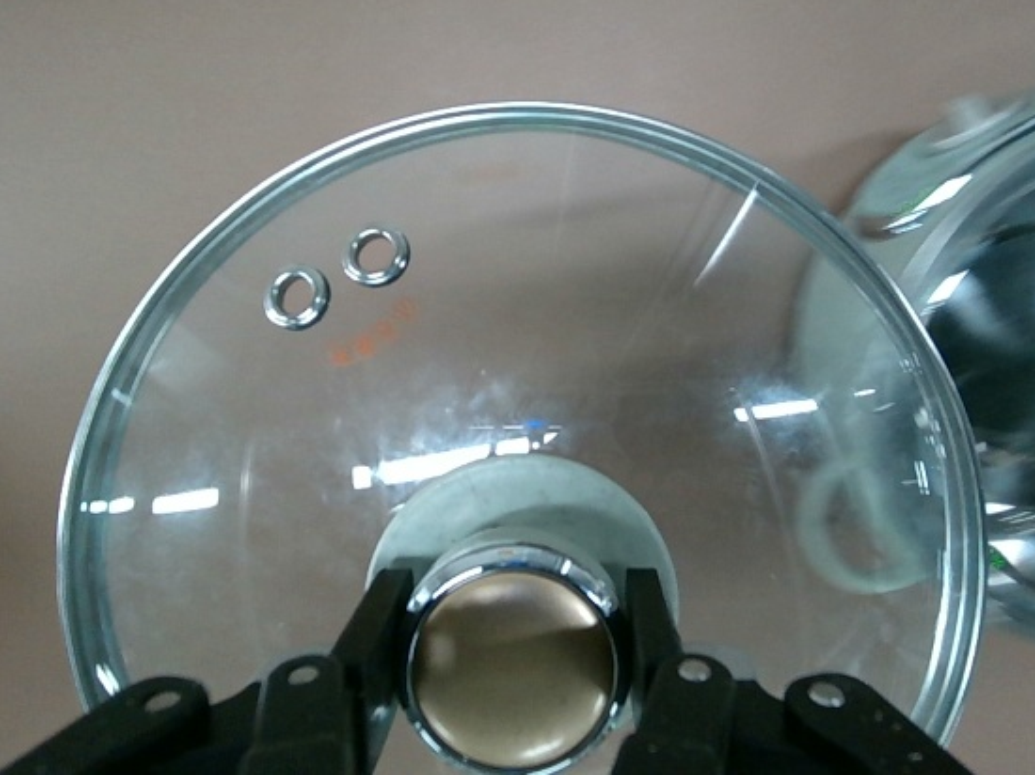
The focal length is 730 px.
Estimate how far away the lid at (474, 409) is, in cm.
19.5
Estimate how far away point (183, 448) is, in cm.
20.4
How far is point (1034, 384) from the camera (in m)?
0.392
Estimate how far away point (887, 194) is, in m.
0.347
